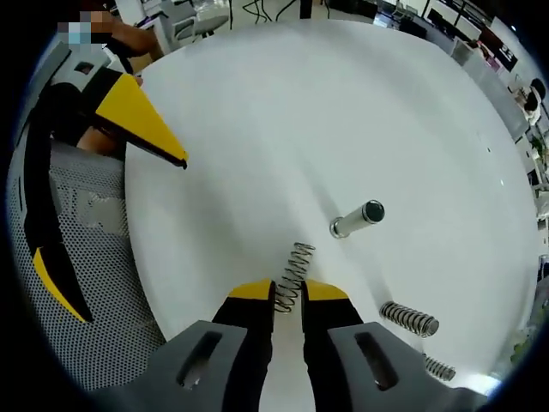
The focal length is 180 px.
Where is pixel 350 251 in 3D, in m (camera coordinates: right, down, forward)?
(0.052, 0.037, 0.128)

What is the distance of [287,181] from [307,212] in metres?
0.029

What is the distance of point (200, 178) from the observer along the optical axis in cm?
14.6

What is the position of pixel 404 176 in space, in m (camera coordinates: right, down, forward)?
(0.119, -0.026, 0.147)

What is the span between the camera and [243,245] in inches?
5.11

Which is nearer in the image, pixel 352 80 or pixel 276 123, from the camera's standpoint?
pixel 276 123

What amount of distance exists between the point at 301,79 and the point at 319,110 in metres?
0.060

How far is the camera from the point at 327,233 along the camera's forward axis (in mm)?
132

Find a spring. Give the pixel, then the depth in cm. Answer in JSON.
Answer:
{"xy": [295, 262], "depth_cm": 12.6}

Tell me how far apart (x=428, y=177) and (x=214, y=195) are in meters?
0.214

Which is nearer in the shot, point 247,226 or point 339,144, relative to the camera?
point 247,226

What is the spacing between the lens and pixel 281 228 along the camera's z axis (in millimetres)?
134

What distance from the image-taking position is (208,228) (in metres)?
0.133

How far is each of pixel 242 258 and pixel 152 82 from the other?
328 millimetres

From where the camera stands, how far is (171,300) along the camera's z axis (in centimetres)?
11.5

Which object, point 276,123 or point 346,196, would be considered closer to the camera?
point 346,196

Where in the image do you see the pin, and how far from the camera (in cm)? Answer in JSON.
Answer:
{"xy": [357, 218], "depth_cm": 8.5}

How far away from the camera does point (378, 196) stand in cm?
14.1

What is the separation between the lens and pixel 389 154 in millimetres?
154
